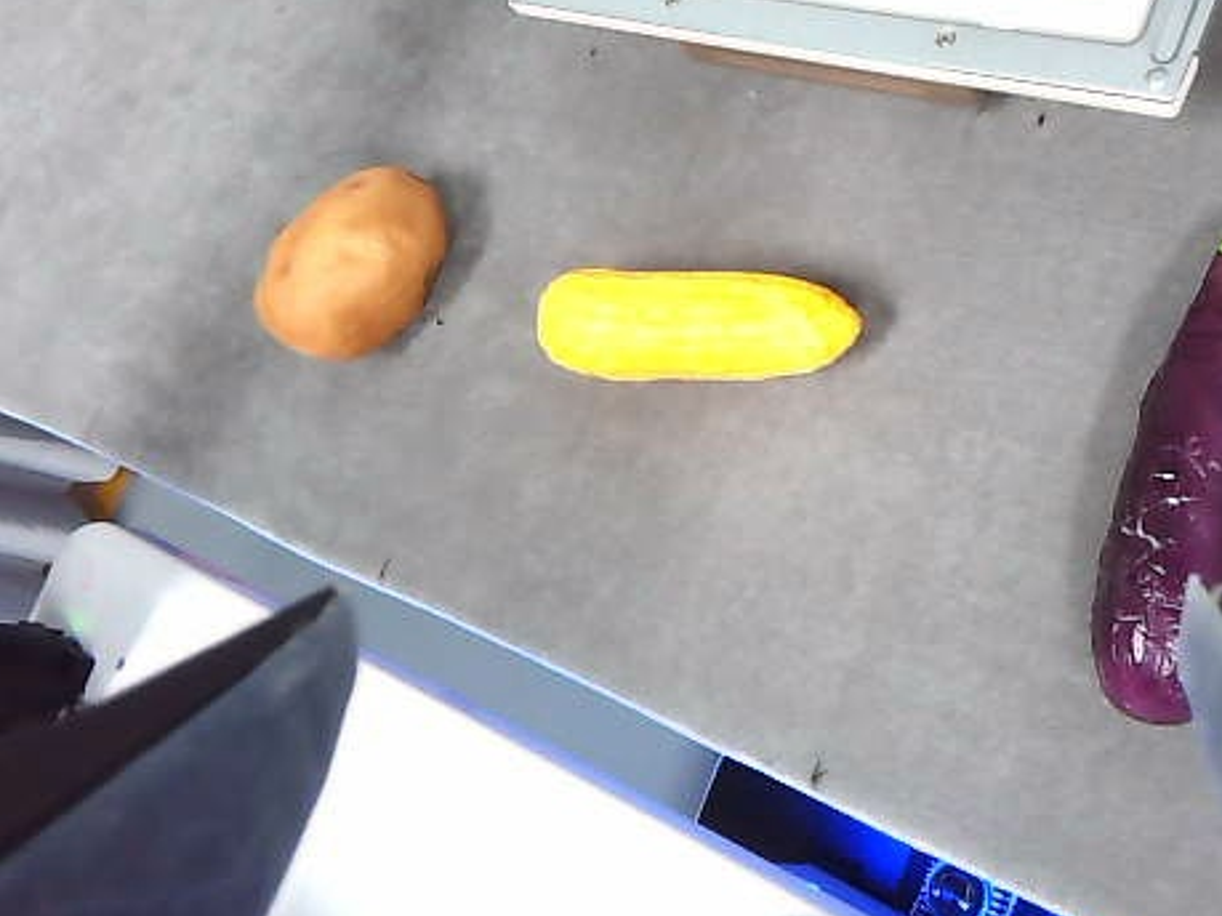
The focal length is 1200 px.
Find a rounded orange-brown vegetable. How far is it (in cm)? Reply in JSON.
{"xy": [352, 259], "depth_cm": 50.9}
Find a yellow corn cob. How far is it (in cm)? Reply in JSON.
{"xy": [698, 320], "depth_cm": 44.1}
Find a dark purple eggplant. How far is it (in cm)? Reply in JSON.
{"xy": [1196, 454], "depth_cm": 35.6}
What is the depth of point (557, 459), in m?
0.500
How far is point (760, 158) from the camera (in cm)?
49.5
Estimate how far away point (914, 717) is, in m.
0.411
